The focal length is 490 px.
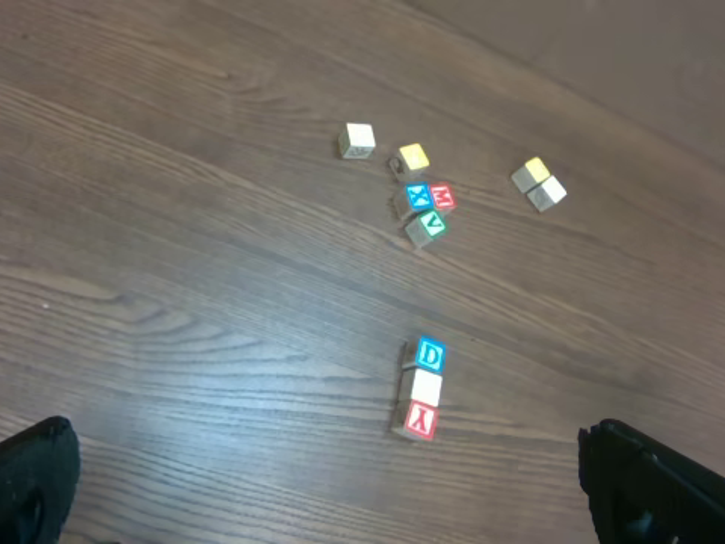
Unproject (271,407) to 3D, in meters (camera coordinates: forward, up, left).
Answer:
(0.447, -0.125, 0.085)

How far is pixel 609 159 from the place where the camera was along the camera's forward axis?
0.767 meters

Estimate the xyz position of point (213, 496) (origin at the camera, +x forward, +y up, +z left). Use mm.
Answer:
(404, -189, 126)

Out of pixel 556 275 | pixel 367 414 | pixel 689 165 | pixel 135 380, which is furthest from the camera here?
pixel 689 165

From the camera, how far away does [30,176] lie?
425 millimetres

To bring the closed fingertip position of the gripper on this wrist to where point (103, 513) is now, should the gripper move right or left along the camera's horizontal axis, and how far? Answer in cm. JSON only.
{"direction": "left", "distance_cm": 19.6}

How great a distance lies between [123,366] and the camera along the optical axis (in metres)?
0.407

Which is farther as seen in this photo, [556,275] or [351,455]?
[556,275]

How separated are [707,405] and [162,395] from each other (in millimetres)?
683

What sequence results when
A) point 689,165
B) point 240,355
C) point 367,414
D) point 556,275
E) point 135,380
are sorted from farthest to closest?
point 689,165 > point 556,275 > point 367,414 > point 240,355 > point 135,380

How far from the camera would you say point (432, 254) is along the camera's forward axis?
577 mm

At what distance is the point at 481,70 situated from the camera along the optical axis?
71.9cm

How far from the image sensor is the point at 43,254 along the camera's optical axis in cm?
40.8

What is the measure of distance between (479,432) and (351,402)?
14.8 centimetres

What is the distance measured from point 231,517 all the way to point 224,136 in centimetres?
37.2

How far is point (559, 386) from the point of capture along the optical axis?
588mm

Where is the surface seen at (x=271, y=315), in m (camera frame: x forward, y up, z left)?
(0.475, -0.042, 0.090)

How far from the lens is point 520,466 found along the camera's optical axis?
1.748 feet

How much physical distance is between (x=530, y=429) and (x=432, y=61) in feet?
1.612

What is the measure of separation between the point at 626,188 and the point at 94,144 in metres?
0.721

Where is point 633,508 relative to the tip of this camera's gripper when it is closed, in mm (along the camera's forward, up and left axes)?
(-11, -5, -53)

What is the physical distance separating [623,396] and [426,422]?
299mm

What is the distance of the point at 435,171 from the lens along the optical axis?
2.038ft

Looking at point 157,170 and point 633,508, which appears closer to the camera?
point 633,508

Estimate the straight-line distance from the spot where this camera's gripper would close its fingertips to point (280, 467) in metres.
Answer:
0.372

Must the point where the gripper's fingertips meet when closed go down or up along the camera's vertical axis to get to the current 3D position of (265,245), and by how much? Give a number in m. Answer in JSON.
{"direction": "up", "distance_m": 0.061}

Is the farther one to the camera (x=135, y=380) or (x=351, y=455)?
(x=351, y=455)
